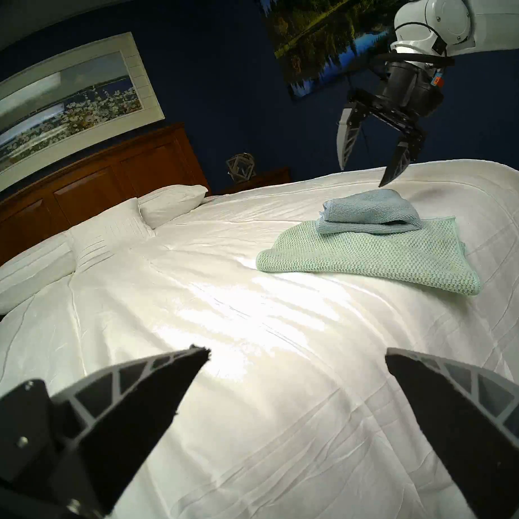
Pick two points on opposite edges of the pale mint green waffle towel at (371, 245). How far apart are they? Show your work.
Physical size ≈ 26.7 cm
Edges: (279, 235), (464, 256)
Apparent size = sqrt((464 - 279)^2 + (256 - 235)^2) = 186 px
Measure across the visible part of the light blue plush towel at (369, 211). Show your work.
Physical size ≈ 13.0 cm
Edges: (323, 211), (416, 211)
Apparent size = 416 - 323 = 93 px
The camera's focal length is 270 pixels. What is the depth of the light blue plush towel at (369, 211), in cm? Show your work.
Distance = focal length * physical size / apparent size = 270 * 13.0 / 93 = 37.7 cm
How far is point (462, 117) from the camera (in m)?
1.048
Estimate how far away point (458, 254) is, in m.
0.319
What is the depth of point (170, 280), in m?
0.482
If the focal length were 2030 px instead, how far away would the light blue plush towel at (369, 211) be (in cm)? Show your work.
Distance = focal length * physical size / apparent size = 2030 * 13.0 / 93 = 283.8 cm
